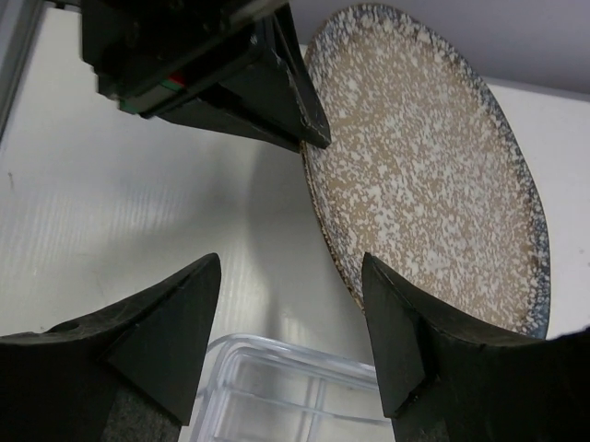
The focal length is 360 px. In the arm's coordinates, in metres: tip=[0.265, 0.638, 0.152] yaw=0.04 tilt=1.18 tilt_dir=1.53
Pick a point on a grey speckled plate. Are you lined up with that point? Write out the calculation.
Grey speckled plate: at (422, 184)
Spot straight below the gripper: (263, 294)
Offset right in the image ~ 0.096 m
Offset up in the image ~ 0.066 m
Image right, in the arm's axes = (cos(yaw), sin(yaw)) = (cos(0.04), sin(0.04)) = (0.999, 0.040)
Image up, in the arm's axes = (-sin(yaw), cos(yaw)) = (-0.040, 0.999)
Move = offset right * image right + offset up * image up = 0.096 * (0.999, 0.040) + 0.066 * (-0.040, 0.999) = (0.093, 0.070) m
New position = tip + move = (0.265, 0.638) + (0.093, 0.070) = (0.358, 0.708) m
Length of the move = sqrt(0.093**2 + 0.070**2) = 0.116 m
Lined up (within 0.02 m)? 0.116 >= 0.02, so no
